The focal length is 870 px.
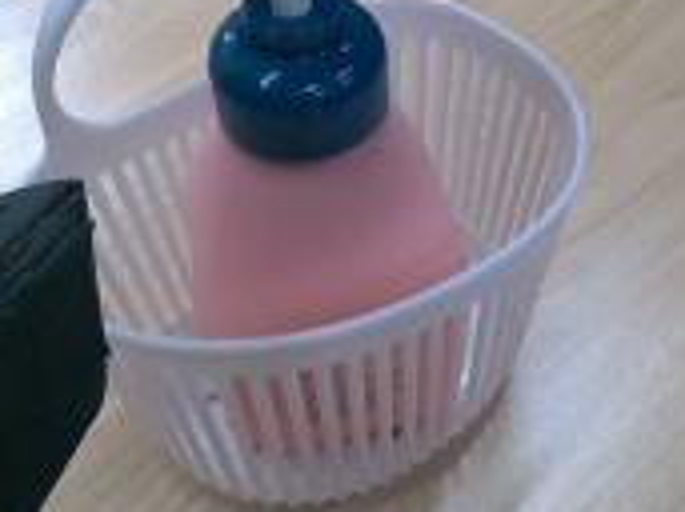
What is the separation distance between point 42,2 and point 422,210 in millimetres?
290

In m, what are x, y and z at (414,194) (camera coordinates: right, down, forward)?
(0.017, -0.014, 0.198)

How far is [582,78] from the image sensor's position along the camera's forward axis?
1.177ft

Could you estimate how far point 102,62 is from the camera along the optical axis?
1.269 ft

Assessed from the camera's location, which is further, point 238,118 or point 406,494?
point 406,494

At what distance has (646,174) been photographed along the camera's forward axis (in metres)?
0.324

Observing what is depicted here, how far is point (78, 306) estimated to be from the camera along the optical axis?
95mm

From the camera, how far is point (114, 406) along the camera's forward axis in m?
0.281

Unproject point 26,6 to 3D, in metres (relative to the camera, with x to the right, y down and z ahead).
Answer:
(-0.148, -0.118, 0.416)

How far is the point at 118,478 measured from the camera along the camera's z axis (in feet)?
0.874

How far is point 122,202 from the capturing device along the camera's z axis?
0.239 metres

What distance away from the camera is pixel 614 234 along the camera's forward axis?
1.011 ft

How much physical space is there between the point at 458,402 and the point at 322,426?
0.138ft

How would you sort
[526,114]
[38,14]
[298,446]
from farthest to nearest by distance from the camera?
[38,14] → [526,114] → [298,446]

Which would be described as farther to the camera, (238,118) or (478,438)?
(478,438)

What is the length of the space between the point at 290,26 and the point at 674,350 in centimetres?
17.8

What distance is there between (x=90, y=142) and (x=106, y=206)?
0.071 ft

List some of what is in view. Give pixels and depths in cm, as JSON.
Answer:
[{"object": "basket", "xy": [354, 402], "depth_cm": 20.5}, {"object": "pink soap bottle", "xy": [326, 230], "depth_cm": 18.9}]
